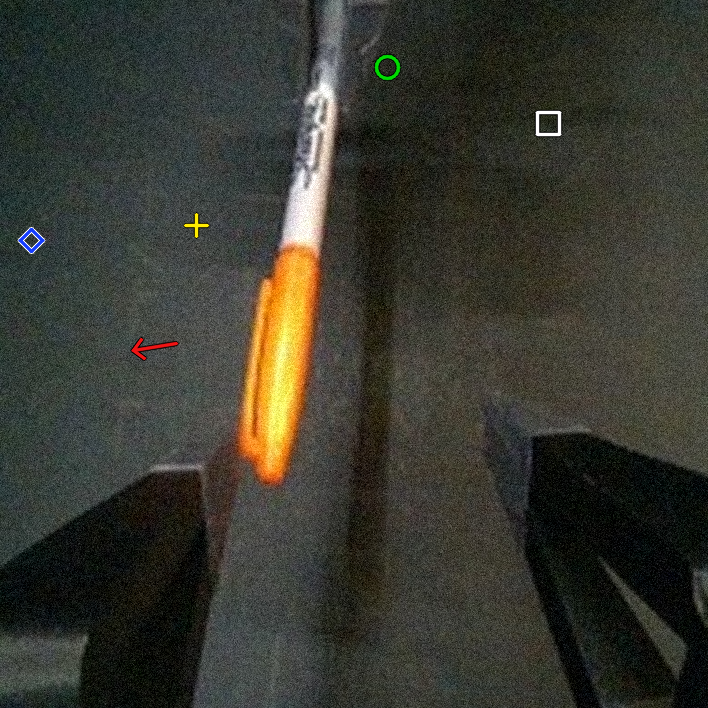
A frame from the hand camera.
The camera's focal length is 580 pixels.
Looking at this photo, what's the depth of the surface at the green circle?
282 mm, roughly.

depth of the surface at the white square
It's 272 mm away.

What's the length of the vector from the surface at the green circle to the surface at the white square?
Close to 80 mm.

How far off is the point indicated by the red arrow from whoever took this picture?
Depth: 251 mm.

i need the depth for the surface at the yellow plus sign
About 264 mm.

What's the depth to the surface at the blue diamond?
265 mm from the camera.

